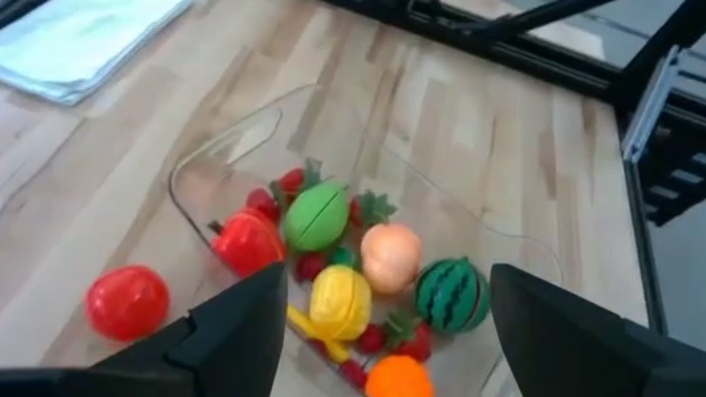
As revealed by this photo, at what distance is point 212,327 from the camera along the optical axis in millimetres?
70

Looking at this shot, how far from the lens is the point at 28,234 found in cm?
34.2

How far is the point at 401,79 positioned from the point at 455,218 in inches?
8.27

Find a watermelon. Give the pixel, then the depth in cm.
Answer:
(451, 295), 33.2 cm

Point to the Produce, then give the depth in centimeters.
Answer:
(361,295), 33.2 centimeters

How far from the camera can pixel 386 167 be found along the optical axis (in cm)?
46.6

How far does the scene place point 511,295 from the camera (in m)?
0.094

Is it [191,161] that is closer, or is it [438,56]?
[191,161]

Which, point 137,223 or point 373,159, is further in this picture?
point 373,159

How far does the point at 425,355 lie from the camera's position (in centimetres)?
34.2

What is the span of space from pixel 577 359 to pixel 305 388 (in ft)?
0.940

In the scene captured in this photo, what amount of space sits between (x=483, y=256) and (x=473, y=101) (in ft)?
0.752

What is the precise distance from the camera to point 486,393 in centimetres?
35.0

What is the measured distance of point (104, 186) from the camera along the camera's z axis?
0.380 meters

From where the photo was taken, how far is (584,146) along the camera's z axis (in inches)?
21.99

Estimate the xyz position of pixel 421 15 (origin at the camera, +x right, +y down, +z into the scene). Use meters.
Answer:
(0.097, -0.261, 0.615)

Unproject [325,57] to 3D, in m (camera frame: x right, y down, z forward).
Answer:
(-0.034, -0.178, 0.547)

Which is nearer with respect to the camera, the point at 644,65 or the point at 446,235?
the point at 446,235

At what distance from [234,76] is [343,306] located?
1.011 ft
